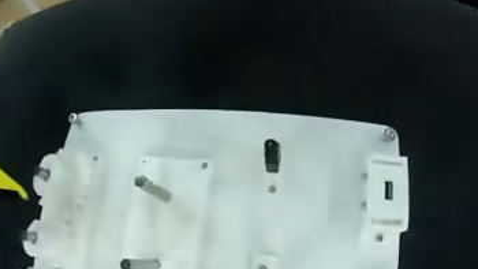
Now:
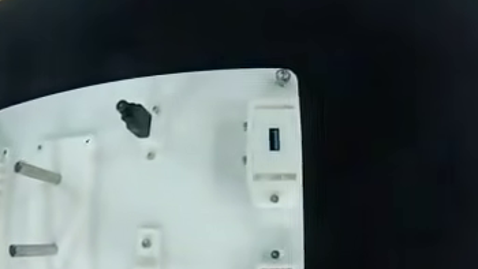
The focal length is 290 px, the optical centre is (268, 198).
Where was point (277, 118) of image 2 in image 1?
[391, 172]
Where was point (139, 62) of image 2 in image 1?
[253, 96]
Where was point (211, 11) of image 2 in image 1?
[318, 58]
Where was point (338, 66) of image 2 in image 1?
[427, 127]
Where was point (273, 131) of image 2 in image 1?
[388, 184]
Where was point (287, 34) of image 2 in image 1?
[387, 93]
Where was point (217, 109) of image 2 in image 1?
[333, 155]
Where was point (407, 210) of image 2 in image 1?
[472, 254]
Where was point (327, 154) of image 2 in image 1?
[417, 204]
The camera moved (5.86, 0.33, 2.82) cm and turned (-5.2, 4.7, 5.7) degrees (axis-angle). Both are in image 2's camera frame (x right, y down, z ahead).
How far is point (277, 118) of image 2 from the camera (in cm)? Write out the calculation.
Match in image 1: (391, 172)
Lens distortion: too large to triangulate
Depth ≈ 15.5 cm
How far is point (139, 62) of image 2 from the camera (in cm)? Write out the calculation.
Match in image 1: (253, 96)
Lens distortion: too large to triangulate
Depth ≈ 18.9 cm
